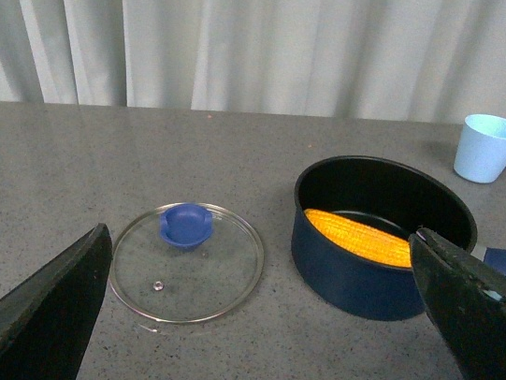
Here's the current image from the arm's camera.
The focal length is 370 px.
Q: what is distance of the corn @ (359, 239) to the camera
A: ~372 millimetres
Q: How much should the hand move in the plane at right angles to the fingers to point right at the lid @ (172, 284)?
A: 60 millimetres to the left / 228 millimetres down
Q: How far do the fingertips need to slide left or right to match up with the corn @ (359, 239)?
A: 128 millimetres to the right
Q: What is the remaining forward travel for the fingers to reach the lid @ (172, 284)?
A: ~188 millimetres
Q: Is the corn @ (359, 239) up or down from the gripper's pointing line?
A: down
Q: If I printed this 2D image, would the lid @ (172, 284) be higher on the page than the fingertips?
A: no
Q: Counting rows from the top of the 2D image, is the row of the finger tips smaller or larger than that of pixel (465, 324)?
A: smaller
